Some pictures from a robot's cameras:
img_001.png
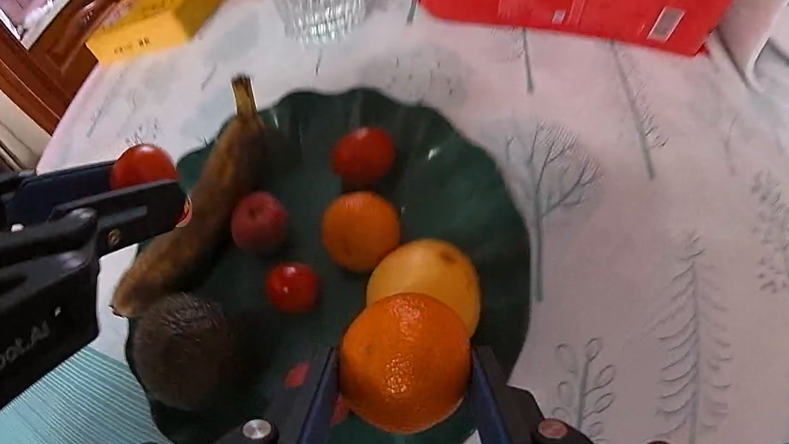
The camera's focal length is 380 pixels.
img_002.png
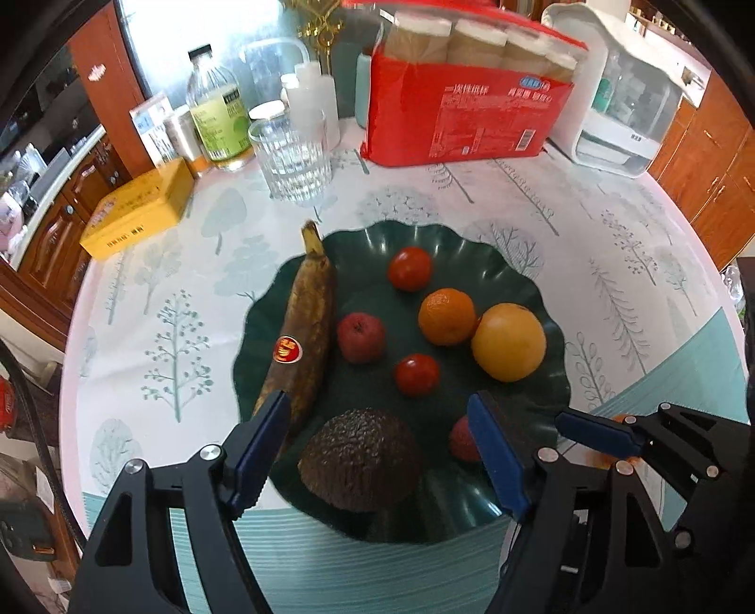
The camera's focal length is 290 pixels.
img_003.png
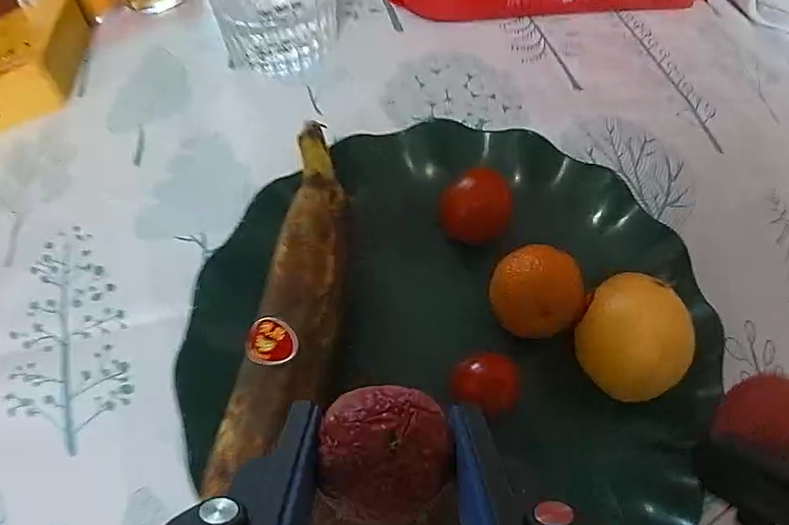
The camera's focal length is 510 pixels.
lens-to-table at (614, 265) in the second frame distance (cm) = 26
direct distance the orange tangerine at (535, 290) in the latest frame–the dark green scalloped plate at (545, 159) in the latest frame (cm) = 8
